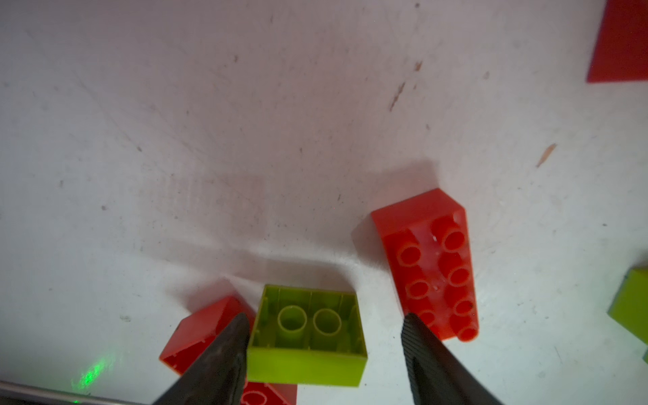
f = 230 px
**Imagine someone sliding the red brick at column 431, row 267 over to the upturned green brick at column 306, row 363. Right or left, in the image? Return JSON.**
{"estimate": "left"}

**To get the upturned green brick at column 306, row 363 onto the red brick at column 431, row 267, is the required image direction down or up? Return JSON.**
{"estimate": "up"}

